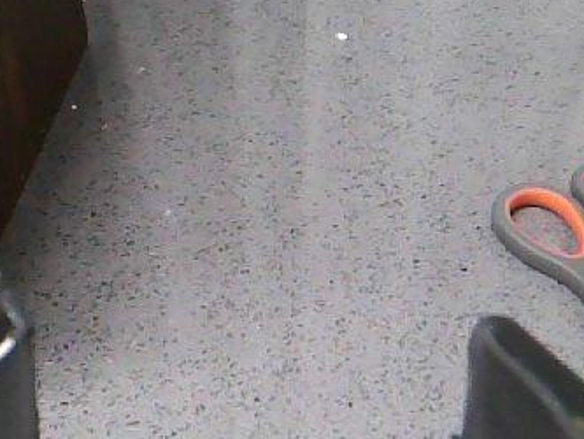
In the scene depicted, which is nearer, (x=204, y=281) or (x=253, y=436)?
(x=253, y=436)

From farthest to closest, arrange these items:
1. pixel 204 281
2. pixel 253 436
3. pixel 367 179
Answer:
pixel 367 179 → pixel 204 281 → pixel 253 436

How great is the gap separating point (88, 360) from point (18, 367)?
24.7 cm

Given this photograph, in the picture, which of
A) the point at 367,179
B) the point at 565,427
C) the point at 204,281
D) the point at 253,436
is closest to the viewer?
the point at 565,427

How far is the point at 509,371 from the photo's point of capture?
0.328 feet

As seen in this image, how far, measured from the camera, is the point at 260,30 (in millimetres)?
502

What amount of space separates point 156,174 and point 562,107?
0.21m

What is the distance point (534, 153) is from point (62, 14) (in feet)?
0.83

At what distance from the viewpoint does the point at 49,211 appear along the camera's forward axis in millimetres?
397

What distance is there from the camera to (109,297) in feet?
1.19

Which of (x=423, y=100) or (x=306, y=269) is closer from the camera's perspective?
(x=306, y=269)

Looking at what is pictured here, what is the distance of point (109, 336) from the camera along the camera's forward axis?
0.35 meters

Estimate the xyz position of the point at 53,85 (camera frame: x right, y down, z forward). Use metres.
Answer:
(-0.123, -0.069, 0.435)

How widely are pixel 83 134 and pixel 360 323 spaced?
0.18m

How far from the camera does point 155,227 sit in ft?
1.29

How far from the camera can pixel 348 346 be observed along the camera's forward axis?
349mm

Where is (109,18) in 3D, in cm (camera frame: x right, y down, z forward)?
(-11.1, -12.2, 51.1)

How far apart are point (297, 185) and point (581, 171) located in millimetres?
132

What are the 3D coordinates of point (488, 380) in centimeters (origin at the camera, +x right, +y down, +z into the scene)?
(2.4, 1.9, 10.7)

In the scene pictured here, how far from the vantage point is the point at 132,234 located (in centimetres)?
38.8

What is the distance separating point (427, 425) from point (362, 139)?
0.523 ft

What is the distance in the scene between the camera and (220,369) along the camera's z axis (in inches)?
13.42
